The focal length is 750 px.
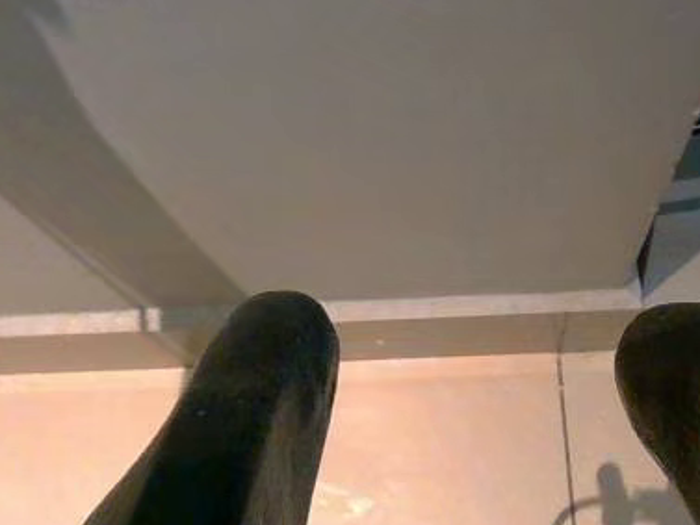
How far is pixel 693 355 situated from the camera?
0.081 metres

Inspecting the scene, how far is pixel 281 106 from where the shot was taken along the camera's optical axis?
397 millimetres

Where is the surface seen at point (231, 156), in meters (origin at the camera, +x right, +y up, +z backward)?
(-0.068, 0.061, -0.440)

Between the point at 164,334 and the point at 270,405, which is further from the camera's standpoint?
the point at 164,334

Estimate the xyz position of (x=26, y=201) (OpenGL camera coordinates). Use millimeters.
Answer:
(-206, 39, -500)

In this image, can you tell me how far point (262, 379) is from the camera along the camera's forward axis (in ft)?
0.252

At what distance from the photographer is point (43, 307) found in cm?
66.8

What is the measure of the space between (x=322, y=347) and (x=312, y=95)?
0.307 meters

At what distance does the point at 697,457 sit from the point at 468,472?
0.611 metres

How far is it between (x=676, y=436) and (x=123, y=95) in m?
0.366

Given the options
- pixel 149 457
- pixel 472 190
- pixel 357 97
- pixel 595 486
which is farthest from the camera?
pixel 595 486

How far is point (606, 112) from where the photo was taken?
0.386 meters

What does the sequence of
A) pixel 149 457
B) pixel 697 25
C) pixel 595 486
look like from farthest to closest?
pixel 595 486 → pixel 697 25 → pixel 149 457

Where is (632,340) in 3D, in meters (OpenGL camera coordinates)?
(0.038, -0.011, -0.097)

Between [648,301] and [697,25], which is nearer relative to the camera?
[697,25]

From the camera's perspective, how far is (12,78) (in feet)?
1.291

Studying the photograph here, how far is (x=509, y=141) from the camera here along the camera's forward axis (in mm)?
412

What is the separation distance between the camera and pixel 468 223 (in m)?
0.498

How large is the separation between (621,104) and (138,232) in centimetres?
33.3

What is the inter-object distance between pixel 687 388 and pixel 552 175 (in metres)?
0.375

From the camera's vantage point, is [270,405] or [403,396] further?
[403,396]

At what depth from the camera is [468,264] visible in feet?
1.855

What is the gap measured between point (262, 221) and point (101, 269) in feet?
0.532
